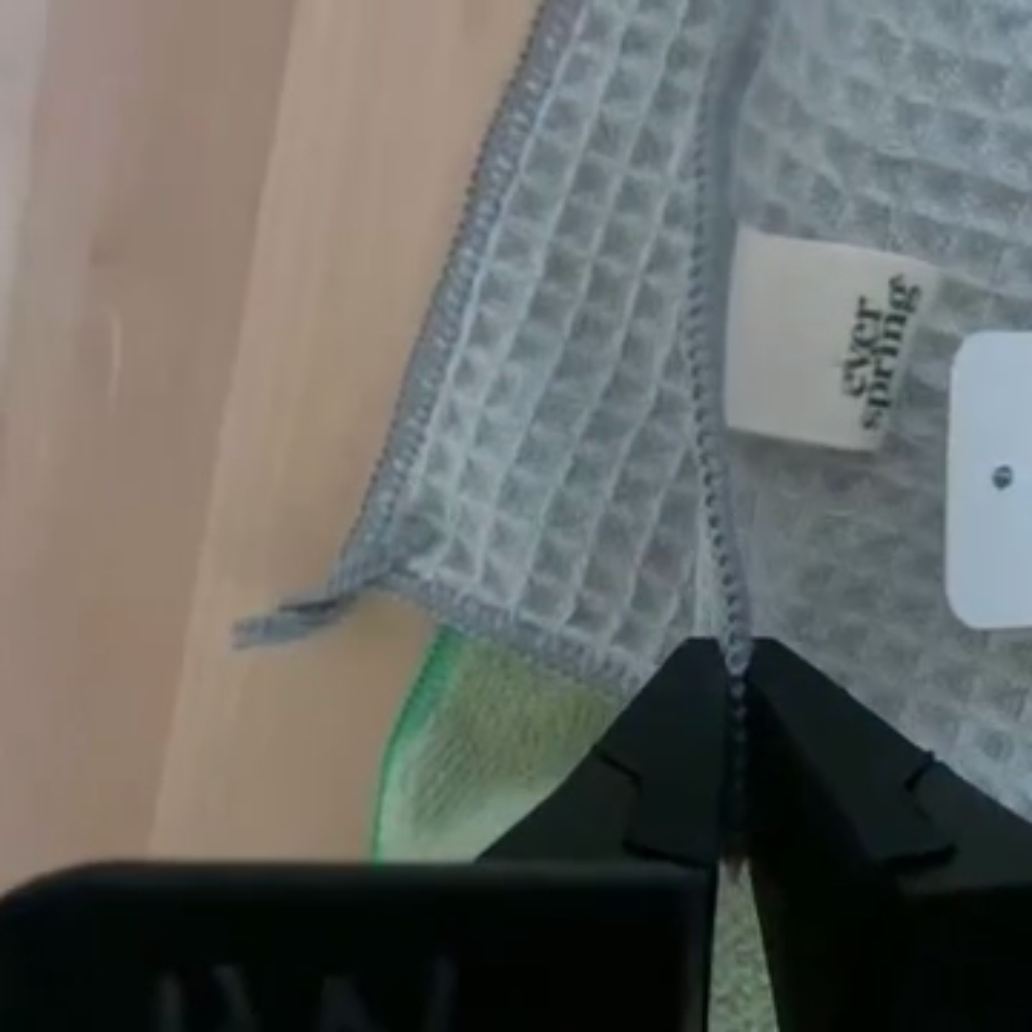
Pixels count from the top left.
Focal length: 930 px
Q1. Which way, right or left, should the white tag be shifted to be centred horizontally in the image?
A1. left

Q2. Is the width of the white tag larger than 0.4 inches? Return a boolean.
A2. true

